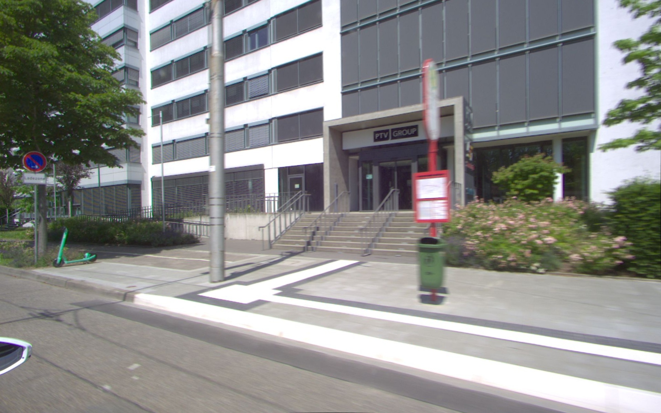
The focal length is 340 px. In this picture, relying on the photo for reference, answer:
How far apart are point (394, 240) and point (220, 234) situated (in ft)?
19.2

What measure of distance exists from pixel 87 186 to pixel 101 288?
30.6 m

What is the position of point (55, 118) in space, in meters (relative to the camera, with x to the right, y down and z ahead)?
(-8.86, -2.90, 10.87)

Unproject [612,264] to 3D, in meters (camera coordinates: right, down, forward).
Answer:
(5.41, 0.96, 6.50)

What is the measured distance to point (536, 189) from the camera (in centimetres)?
1095

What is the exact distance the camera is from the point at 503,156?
15528 millimetres

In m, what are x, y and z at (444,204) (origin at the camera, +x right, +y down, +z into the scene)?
(1.69, -0.12, 5.01)

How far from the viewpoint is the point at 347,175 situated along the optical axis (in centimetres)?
1772

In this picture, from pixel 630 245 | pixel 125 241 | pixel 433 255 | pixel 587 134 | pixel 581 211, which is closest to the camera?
pixel 433 255

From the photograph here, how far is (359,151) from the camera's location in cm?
1786

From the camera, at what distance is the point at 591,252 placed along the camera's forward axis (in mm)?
6657

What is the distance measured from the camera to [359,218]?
1311cm

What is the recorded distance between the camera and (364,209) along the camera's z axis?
660 inches

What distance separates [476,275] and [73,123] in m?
14.1

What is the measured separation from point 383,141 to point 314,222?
621cm

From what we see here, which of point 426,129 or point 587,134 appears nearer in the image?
point 426,129

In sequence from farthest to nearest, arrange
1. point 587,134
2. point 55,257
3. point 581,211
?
point 587,134, point 55,257, point 581,211

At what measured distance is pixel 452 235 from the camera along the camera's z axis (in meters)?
9.71

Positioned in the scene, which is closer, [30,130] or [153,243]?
[30,130]

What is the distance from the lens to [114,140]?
43.8 feet

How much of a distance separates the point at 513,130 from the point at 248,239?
13.0 metres

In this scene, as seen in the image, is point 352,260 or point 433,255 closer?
point 433,255

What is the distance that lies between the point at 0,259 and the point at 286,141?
14.0m
